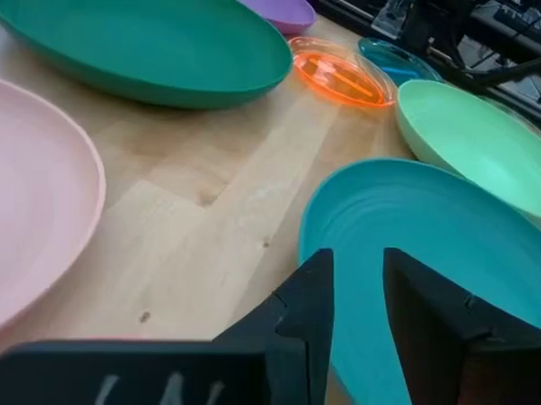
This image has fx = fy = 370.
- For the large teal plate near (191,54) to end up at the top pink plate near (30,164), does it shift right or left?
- Left
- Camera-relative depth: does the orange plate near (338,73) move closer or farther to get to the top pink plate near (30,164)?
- Closer
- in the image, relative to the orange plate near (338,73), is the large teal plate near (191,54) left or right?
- Left
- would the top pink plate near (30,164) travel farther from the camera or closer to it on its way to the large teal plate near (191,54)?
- Farther
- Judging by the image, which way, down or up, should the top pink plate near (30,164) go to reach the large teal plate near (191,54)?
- Up
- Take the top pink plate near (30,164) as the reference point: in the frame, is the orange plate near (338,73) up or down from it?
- Up
